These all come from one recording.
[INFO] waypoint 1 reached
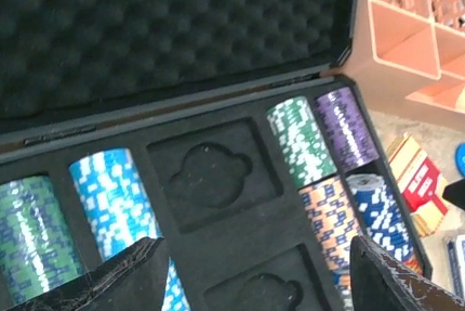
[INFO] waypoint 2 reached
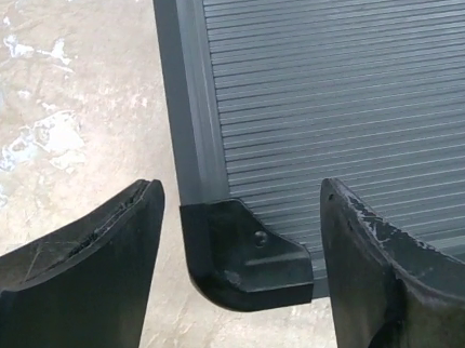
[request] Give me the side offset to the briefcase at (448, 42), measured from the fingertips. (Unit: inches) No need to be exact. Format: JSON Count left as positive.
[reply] {"left_in": -3}
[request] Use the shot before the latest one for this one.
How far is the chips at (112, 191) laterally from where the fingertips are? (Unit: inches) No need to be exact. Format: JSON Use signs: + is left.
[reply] {"left_in": 4}
